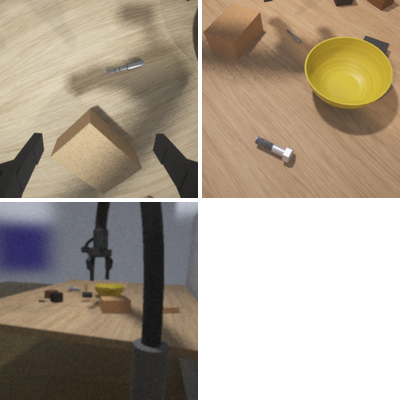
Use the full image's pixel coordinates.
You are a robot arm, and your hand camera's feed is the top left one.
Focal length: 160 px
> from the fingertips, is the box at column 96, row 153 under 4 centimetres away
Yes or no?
No
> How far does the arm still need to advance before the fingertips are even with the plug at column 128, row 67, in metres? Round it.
0.12 metres or so.
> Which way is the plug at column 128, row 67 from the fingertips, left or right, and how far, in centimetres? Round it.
Approximately 5 centimetres right.
